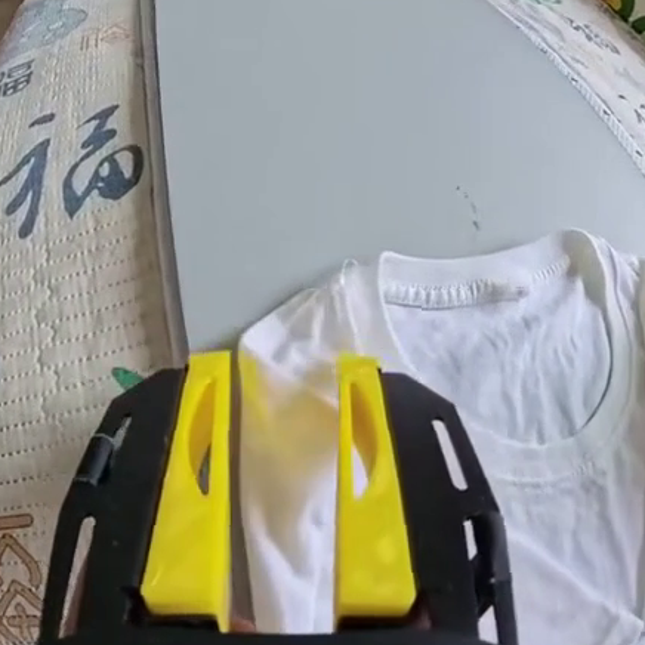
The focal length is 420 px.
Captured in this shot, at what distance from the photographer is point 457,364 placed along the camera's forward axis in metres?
0.231

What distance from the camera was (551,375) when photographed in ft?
0.785

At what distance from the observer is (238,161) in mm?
268

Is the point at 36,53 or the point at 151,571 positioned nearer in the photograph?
the point at 151,571

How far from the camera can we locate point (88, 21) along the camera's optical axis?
0.362m

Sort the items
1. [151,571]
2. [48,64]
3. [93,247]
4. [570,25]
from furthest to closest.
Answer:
[570,25] → [48,64] → [93,247] → [151,571]

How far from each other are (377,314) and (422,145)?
16.9 cm

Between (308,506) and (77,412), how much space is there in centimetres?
13.6

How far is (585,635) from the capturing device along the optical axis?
17.5 centimetres

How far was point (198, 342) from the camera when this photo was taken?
20.8 centimetres

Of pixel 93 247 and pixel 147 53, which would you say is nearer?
pixel 93 247

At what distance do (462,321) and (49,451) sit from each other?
0.814 ft

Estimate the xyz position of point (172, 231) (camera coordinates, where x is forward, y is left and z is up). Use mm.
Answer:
(243, 92, 57)

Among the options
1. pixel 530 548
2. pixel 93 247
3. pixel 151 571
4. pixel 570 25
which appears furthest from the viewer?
pixel 570 25

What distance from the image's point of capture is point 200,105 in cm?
28.8

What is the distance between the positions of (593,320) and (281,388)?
22.7cm

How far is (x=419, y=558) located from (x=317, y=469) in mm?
120

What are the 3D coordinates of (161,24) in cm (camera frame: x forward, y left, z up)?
(33.7, 15.4, 30.3)

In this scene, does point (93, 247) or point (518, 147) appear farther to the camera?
point (518, 147)

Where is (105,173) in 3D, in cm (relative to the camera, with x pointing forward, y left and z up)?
(27.1, 15.8, 11.2)

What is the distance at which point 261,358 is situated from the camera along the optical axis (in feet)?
0.677

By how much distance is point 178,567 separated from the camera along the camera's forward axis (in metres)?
0.061

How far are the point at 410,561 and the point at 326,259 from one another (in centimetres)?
19.8
